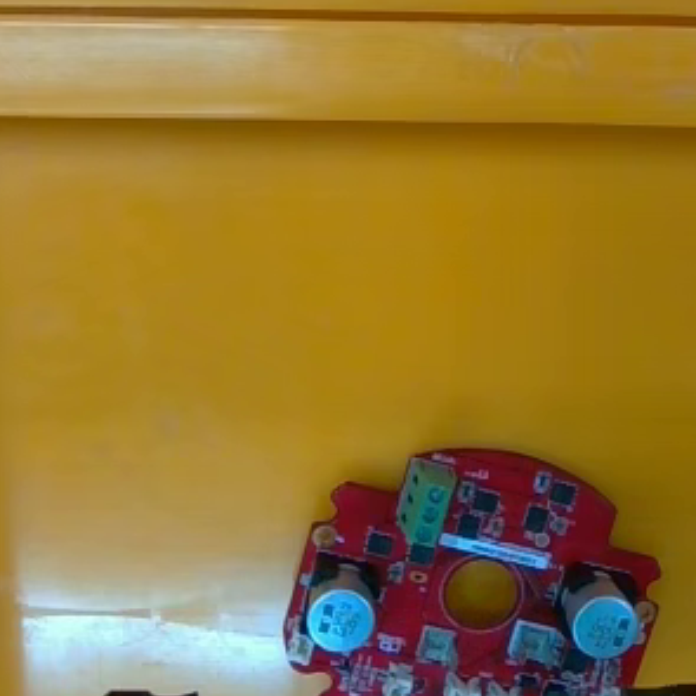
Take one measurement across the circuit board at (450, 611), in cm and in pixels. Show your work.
True span ≈ 9.1 cm
Endpoints: (302, 562), (636, 673)
Span in the image = √((636 - 302)² + (673 - 562)²) = 352 px
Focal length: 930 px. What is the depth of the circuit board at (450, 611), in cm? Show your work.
Distance from the camera = focal length · true span / span in the image = 930 · 9.1 / 352 = 24.0 cm
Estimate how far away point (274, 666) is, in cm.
24.8
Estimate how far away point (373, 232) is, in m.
0.213
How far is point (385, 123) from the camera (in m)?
0.206
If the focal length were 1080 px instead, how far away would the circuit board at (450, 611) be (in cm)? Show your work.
Distance from the camera = focal length · true span / span in the image = 1080 · 9.1 / 352 = 27.9 cm
